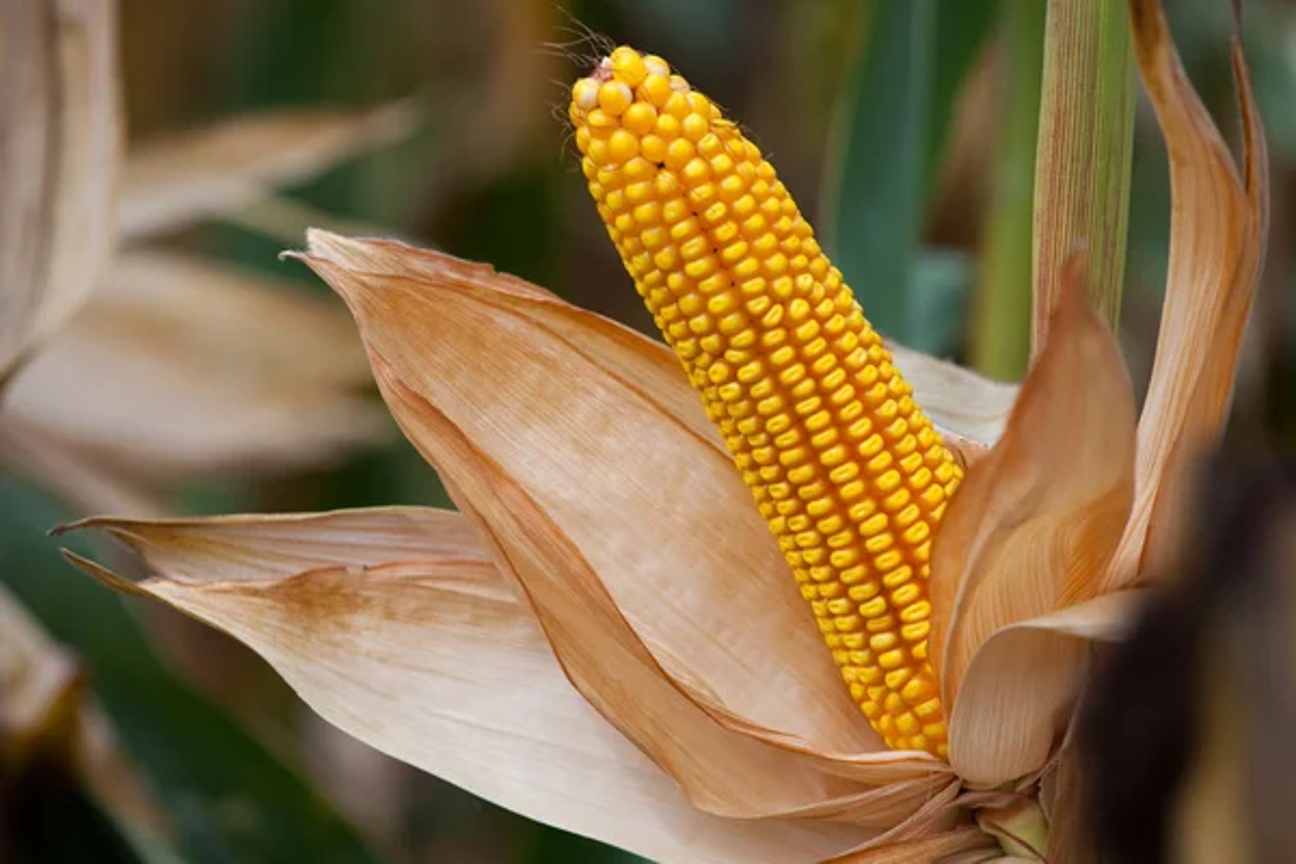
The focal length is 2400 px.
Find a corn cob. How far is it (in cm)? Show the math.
Position in the image: (778, 376)
Edge pixels: (623, 46), (947, 752)
Size in the image = sqrt((947 - 623)^2 + (752 - 46)^2) = 777 px
Actual size: about 18.1 cm
Distance from the camera = focal length * actual size / size in the image = 2400 * 18.1 / 777 = 55.9 cm
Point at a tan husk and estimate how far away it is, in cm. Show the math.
Position in the image: (1033, 500)
Edge pixels: (955, 763), (1107, 331)
Size in the image = sqrt((1107 - 955)^2 + (763 - 331)^2) = 458 px
Actual size: about 9.8 cm
Distance from the camera = focal length * actual size / size in the image = 2400 * 9.8 / 458 = 51.4 cm
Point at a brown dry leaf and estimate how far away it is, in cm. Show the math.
Position in the image: (618, 532)
Edge pixels: (320, 234), (882, 826)
Size in the image = sqrt((882 - 320)^2 + (826 - 234)^2) = 816 px
Actual size: about 20.1 cm
Distance from the camera = focal length * actual size / size in the image = 2400 * 20.1 / 816 = 59.1 cm
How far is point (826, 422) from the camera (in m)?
0.562
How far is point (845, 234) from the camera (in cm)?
77.5
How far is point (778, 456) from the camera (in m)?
0.563
